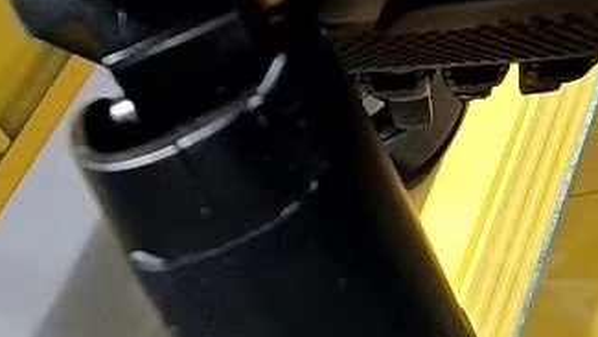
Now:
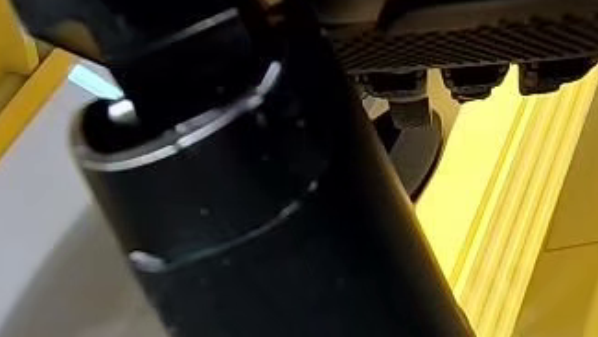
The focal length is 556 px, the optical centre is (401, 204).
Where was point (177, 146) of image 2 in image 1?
on the gripper
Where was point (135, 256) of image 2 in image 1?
on the gripper
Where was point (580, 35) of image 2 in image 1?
on the gripper
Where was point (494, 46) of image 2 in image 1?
on the gripper
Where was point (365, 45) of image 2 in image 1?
on the gripper
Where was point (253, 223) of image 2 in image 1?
on the gripper
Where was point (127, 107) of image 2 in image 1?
on the gripper
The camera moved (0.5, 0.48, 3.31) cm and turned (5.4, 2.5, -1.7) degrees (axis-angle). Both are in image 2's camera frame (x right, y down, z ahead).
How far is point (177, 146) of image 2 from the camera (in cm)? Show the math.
In image 1: it moves with the camera, so can't triangulate
Estimated depth ≈ 5.3 cm
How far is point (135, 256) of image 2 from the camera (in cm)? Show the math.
In image 1: it moves with the camera, so can't triangulate
Estimated depth ≈ 5.8 cm
